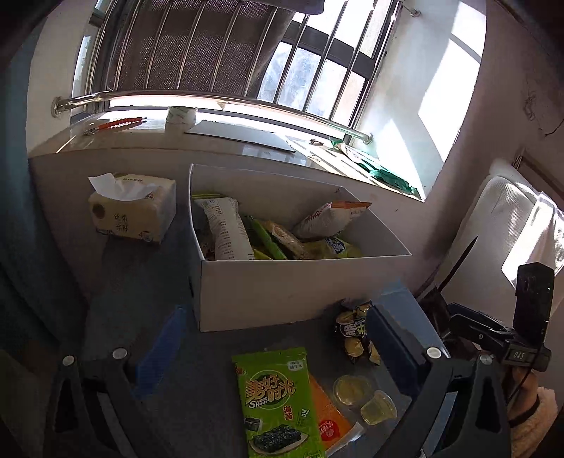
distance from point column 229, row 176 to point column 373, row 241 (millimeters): 258
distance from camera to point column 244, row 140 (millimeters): 475
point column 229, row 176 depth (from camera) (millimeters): 320
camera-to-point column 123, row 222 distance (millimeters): 269
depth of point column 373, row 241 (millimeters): 342
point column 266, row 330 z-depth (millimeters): 257
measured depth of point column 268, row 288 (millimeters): 202
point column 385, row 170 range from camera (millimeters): 612
